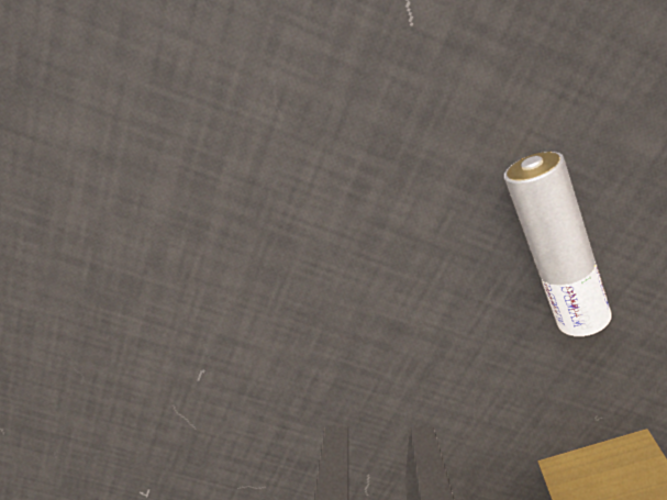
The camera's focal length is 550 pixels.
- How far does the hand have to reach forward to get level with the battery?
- 0.017 metres
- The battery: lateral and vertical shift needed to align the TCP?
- 0.044 metres right / 0.054 metres up
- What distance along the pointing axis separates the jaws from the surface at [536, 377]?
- 0.033 metres
